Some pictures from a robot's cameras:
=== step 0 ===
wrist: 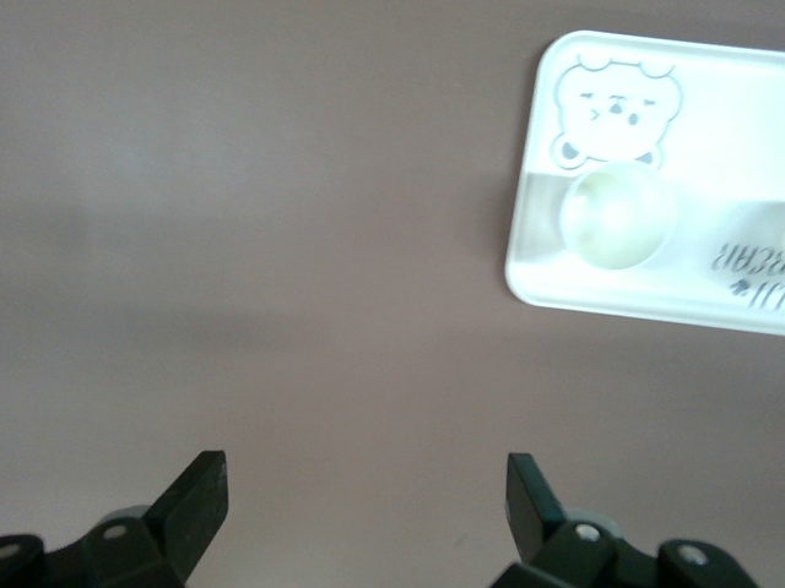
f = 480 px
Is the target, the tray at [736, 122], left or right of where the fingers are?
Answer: right
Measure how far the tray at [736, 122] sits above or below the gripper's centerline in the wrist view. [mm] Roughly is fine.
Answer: up by 186 mm
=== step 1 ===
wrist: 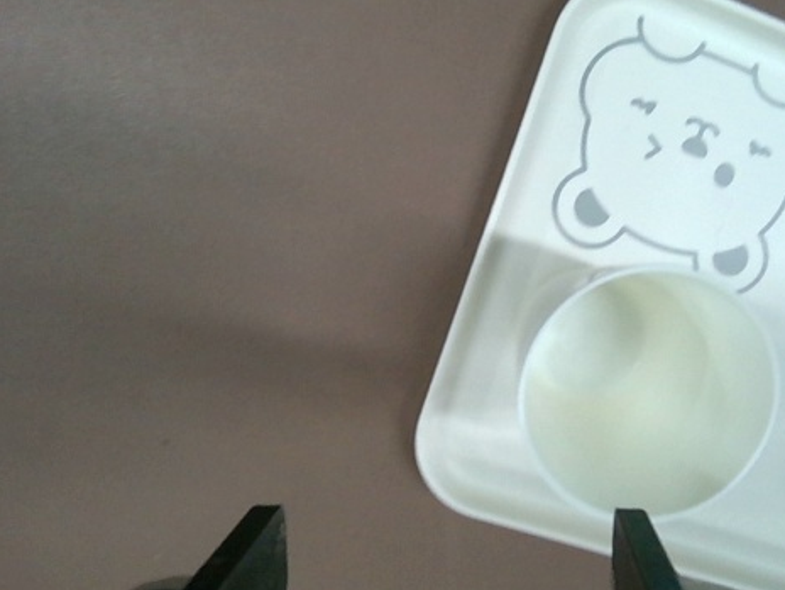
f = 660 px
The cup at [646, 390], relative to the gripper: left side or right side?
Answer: right
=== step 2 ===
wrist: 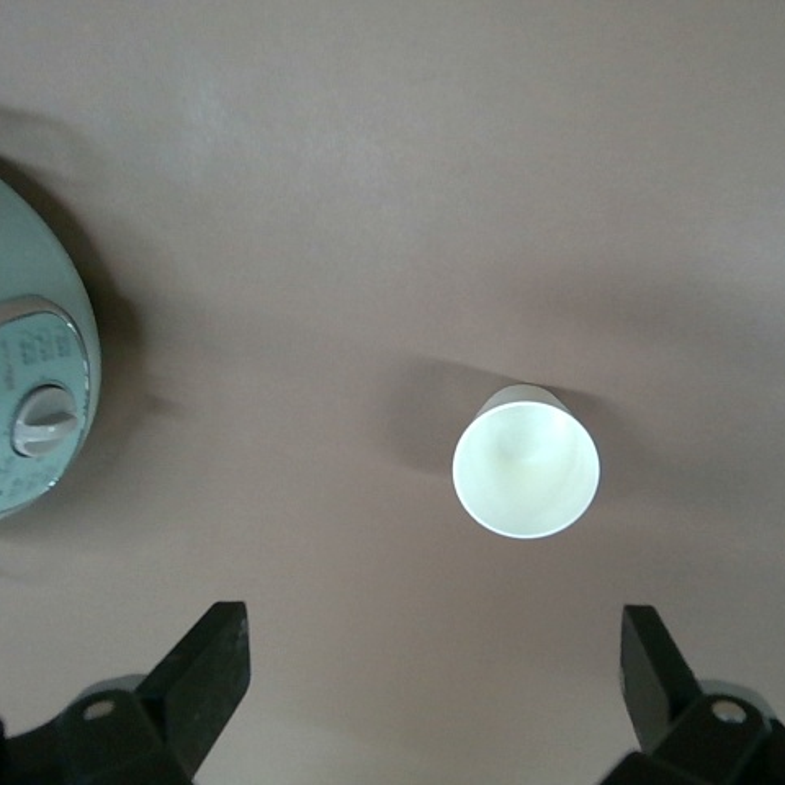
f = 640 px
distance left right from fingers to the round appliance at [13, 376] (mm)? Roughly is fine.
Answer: left by 222 mm
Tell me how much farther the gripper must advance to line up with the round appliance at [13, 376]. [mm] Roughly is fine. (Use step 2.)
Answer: 158 mm
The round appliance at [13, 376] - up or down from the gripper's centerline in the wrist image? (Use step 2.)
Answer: up
